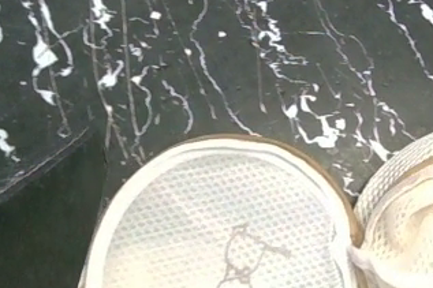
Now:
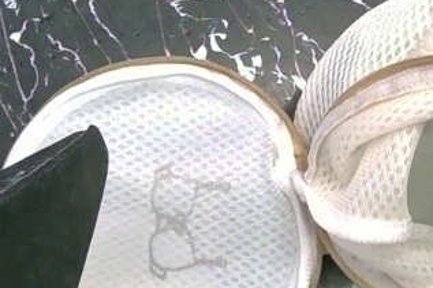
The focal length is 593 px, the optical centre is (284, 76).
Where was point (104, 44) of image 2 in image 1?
[209, 94]
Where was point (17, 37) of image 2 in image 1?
[137, 80]
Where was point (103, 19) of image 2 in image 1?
[210, 73]
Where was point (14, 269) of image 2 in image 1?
on the gripper
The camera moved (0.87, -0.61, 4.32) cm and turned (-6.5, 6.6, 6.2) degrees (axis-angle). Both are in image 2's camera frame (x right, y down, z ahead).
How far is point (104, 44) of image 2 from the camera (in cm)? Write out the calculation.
In image 1: (209, 94)
Lens distortion: small
With the camera's turn undone = (209, 94) rotated by (6.5, -6.6, -6.2) degrees = (137, 38)
Shift in x = 137 - 104 = 33 px
Pixels from centre = 137 - 284 = -147 px
Depth = (focal length * move right - pixels from centre * move ahead) / shift = (593 * 0.87 - (-147) * 4.32) / 33 = (515.91 - (-635.04)) / 33 = 1150.95 / 33 = 34.9 cm
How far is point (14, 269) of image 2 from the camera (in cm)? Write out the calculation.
In image 1: it moves with the camera, so can't triangulate
Estimated depth: about 10.2 cm
